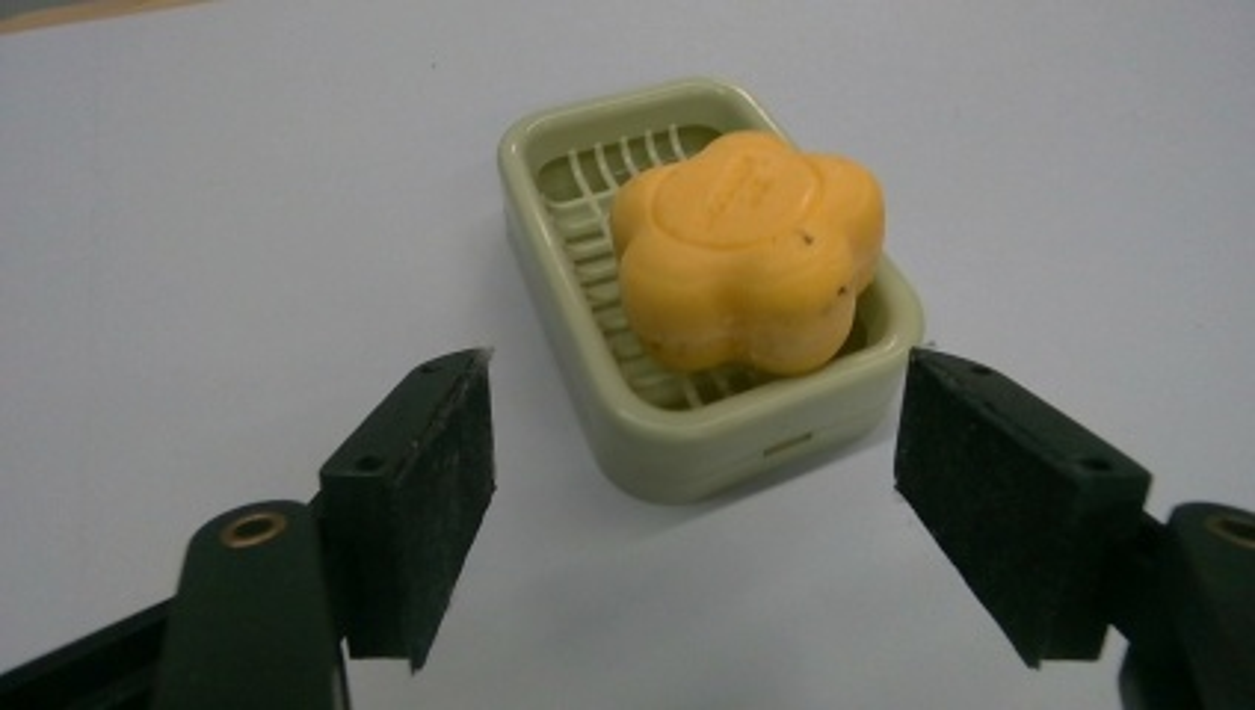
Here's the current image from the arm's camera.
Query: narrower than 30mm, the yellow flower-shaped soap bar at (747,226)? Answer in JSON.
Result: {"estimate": false}
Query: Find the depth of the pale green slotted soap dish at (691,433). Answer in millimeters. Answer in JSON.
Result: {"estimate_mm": 138}
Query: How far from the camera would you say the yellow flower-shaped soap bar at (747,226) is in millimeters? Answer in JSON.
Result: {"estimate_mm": 136}
